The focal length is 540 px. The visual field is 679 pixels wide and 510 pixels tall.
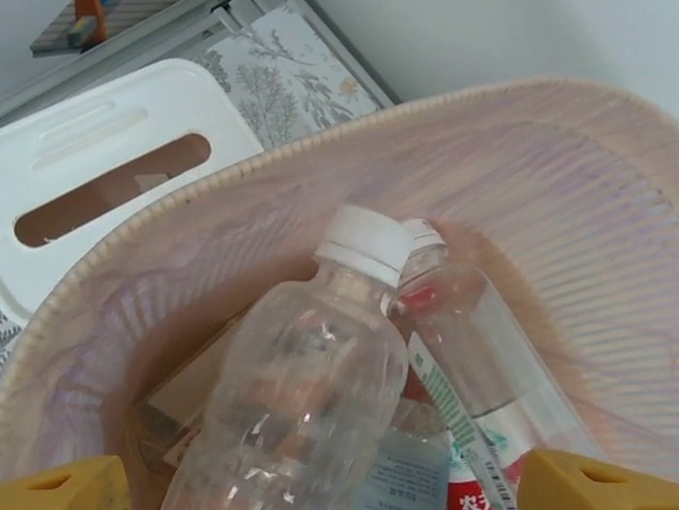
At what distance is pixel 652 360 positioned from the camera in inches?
9.38

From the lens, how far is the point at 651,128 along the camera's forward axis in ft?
0.624

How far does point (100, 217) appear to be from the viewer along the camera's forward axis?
0.322m

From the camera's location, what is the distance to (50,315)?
4.12 inches

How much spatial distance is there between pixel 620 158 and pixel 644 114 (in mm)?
19

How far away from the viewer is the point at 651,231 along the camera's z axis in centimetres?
21.7

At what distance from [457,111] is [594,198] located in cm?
9.2

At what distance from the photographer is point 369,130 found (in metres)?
0.142

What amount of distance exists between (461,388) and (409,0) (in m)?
0.383

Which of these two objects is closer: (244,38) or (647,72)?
(647,72)

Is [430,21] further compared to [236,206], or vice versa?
[430,21]

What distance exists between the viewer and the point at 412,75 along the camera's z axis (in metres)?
0.537

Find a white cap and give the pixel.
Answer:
(367, 243)

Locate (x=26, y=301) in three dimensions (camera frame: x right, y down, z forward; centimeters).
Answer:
(-18.2, 2.7, 29.9)

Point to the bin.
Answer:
(591, 186)

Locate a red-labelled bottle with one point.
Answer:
(488, 403)

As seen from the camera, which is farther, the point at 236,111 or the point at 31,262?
the point at 236,111

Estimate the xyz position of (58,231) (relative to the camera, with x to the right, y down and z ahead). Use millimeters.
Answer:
(-169, -14, 313)

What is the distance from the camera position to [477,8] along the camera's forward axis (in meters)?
0.450

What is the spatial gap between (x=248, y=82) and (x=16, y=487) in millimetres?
449
